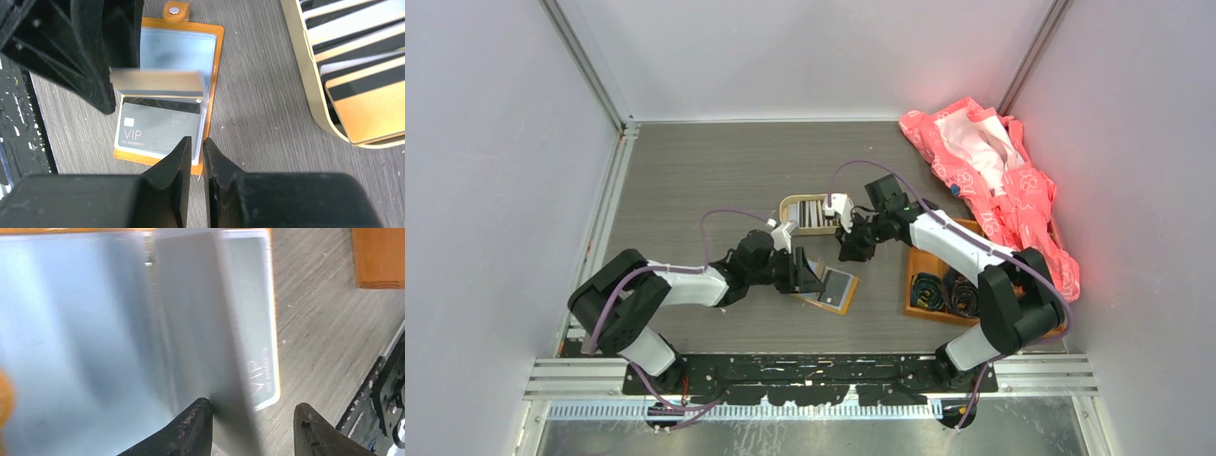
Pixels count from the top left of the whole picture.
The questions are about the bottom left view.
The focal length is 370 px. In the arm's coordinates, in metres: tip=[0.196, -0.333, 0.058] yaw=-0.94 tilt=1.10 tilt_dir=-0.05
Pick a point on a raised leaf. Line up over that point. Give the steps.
Raised leaf: pixel (203, 326)
Going straight down, the gripper lands at: (190, 395)
Error right in the picture ≈ -0.022 m, ignoring height (the point only appears right of the landing spot because of the viewpoint)
Error up in the picture ≈ 0.033 m
Picture right, in the arm's axes = (cos(yaw), sin(yaw)) = (cos(-0.94), sin(-0.94)) = (0.590, -0.808)
Picture up, in the arm's axes = (-sin(yaw), cos(yaw)) = (0.808, 0.590)
Move = error right × picture right + error up × picture up = -0.022 × (0.590, -0.808) + 0.033 × (0.808, 0.590) = (0.014, 0.037) m
New position = tip + move = (0.196, -0.333) + (0.014, 0.037) = (0.210, -0.296) m
Length of the move = √(0.014² + 0.037²) = 0.040 m
Lined up before the move (within 0.02 m)? 0.040 ≥ 0.02, so no
